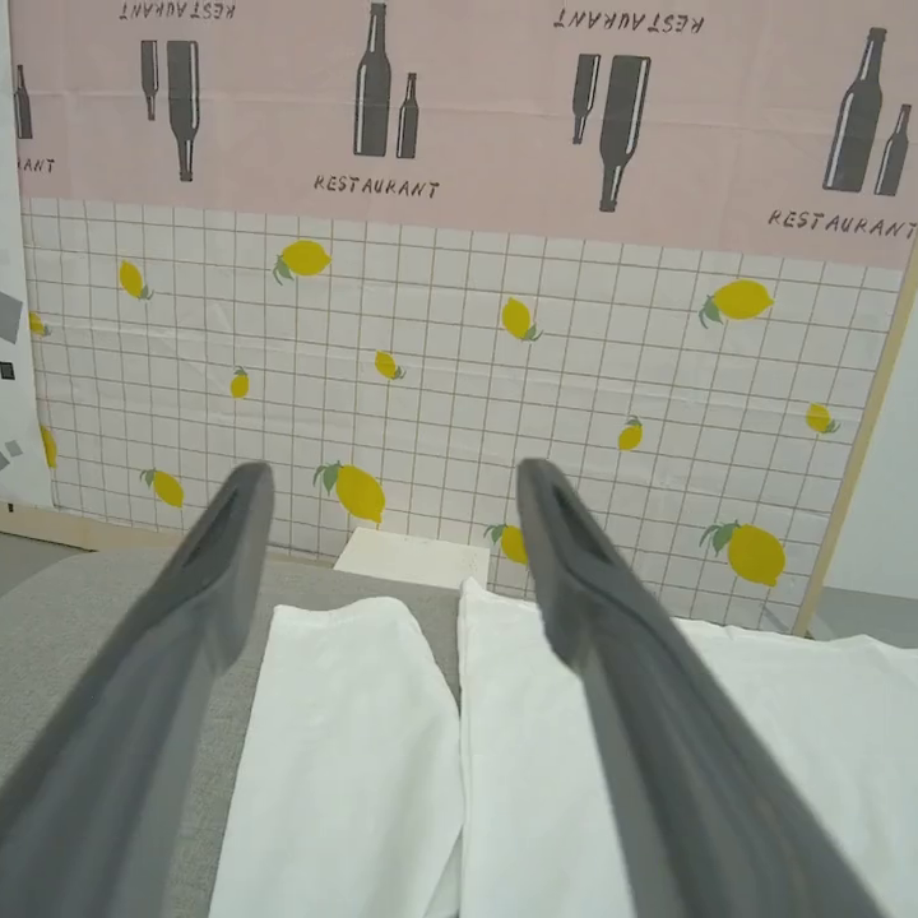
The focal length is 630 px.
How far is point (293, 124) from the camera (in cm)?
88.0
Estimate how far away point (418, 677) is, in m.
0.36
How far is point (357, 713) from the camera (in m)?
0.33
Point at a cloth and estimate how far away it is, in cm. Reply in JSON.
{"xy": [347, 798], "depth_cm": 27.9}
